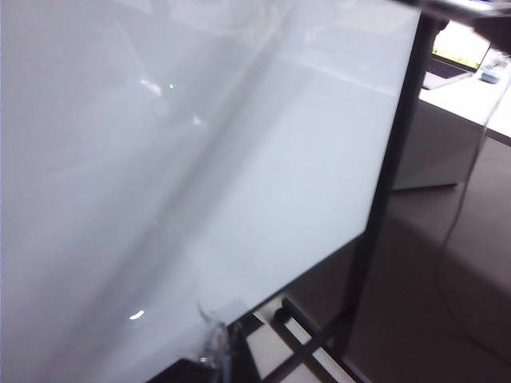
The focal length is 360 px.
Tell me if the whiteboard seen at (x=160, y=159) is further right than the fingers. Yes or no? no
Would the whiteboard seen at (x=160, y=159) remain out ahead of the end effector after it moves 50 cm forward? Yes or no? no
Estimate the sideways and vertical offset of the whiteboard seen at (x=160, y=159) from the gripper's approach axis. left 9.5 cm and down 6.8 cm
